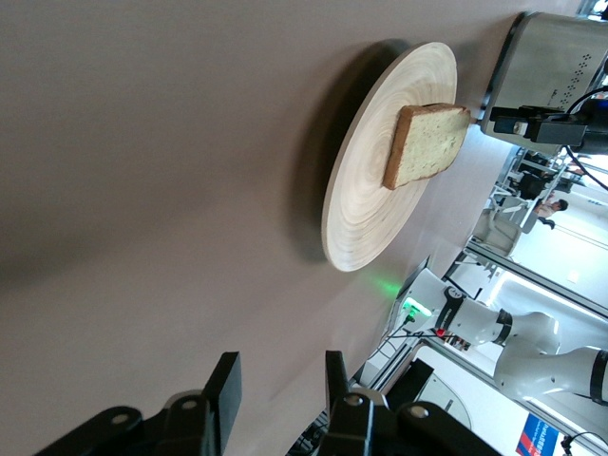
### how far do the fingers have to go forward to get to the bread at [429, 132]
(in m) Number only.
0.320

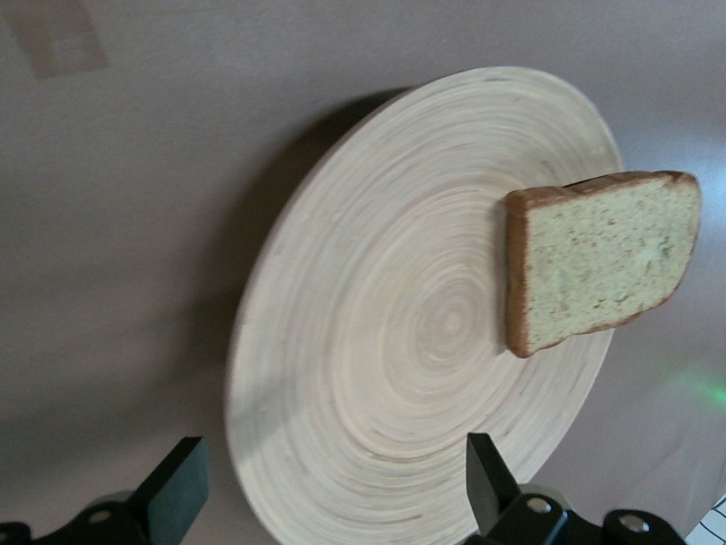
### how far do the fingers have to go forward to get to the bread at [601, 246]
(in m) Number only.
0.125

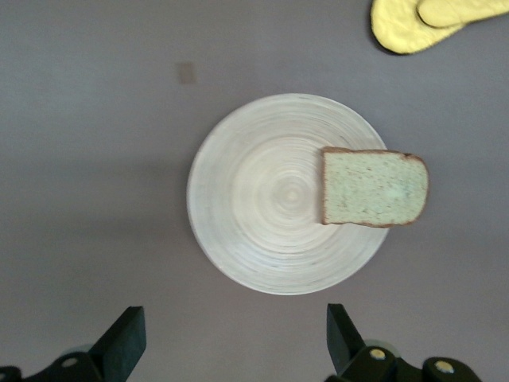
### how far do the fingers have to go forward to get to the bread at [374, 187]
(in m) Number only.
0.269

